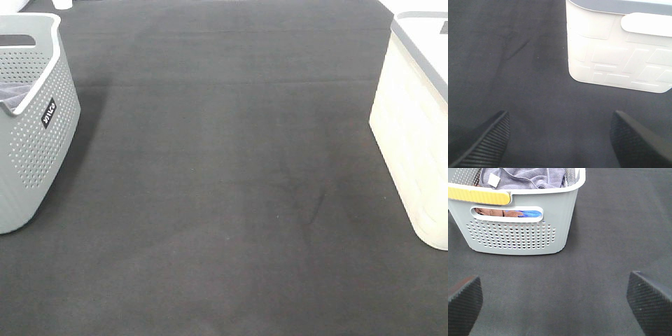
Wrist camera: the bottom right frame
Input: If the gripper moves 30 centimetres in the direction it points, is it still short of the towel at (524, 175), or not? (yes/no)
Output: yes
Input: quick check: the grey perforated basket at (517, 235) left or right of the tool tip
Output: left
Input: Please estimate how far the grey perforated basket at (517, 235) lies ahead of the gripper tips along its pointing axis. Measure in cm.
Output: ~24 centimetres
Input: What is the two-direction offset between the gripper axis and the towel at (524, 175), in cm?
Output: 7 centimetres left / 5 centimetres up
